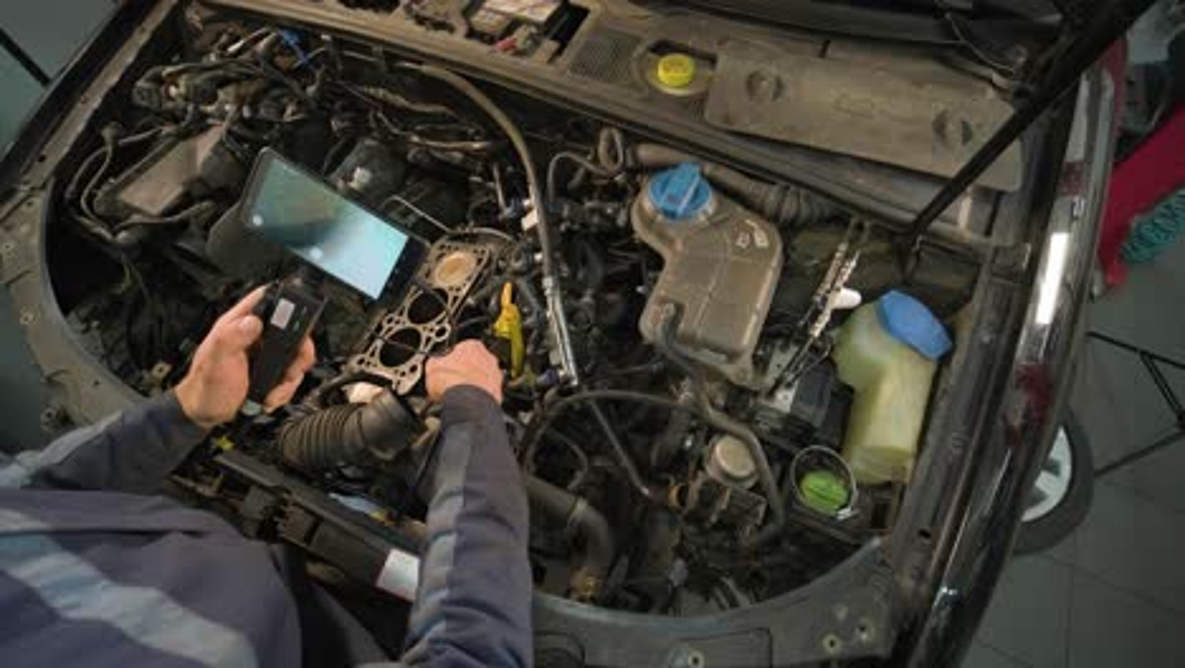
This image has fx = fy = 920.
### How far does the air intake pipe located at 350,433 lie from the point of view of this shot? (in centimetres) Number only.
105.7

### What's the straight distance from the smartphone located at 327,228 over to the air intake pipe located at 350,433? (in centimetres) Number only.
25.1

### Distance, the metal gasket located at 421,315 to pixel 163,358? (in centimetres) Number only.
42.0

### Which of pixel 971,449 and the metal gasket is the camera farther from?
metal gasket

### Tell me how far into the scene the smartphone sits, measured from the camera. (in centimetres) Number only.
111.1

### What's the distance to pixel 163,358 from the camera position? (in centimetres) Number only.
135.1

